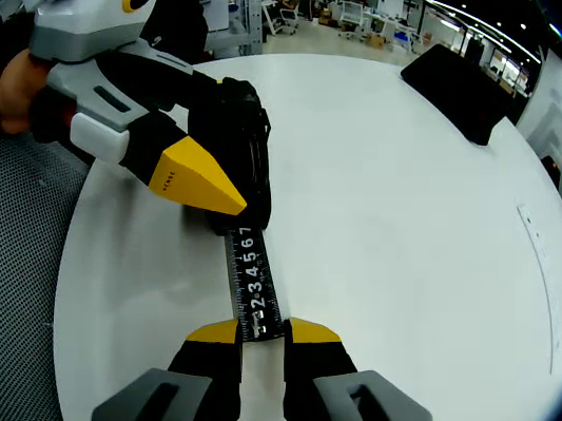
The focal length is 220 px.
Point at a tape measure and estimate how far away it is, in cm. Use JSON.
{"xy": [251, 281], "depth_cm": 13.2}
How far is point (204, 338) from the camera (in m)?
0.077
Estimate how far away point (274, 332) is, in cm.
10.3
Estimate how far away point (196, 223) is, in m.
0.175
